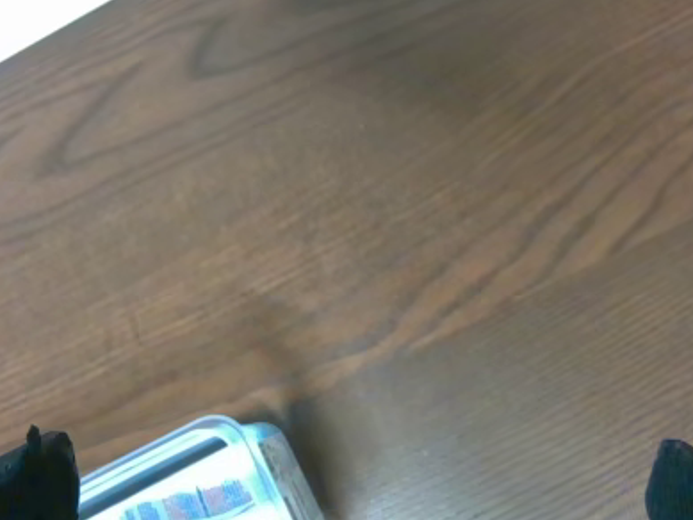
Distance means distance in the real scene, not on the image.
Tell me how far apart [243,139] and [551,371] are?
0.265 metres

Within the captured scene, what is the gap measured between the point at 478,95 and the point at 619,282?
0.510 ft

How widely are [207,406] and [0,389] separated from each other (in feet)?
0.531

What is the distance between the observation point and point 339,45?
1.386 ft

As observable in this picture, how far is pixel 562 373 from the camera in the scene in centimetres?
35.4

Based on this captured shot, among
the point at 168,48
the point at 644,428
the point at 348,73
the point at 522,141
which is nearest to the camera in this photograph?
the point at 644,428

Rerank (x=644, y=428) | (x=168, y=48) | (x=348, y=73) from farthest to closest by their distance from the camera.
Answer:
(x=168, y=48)
(x=348, y=73)
(x=644, y=428)

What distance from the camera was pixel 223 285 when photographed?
0.407 metres

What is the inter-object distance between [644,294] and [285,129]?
0.867 ft

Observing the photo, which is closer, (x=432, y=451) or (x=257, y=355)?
(x=432, y=451)

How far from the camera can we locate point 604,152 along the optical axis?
37.4cm

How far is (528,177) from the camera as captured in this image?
0.380 metres

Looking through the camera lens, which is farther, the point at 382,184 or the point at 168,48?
the point at 168,48

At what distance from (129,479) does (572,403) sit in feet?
0.924

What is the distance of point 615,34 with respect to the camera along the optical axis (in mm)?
386

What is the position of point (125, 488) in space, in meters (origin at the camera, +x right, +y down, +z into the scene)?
(-0.140, 0.145, 0.365)

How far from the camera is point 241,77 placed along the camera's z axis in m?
0.433

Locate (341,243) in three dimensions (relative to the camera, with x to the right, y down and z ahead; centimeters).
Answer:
(-0.3, -1.1, 39.6)

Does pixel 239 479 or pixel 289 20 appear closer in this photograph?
pixel 239 479

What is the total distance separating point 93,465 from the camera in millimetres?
402

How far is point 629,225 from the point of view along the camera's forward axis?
0.362 m

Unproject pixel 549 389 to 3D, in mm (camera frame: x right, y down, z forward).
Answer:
(127, 80, 355)

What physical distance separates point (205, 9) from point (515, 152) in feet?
0.850
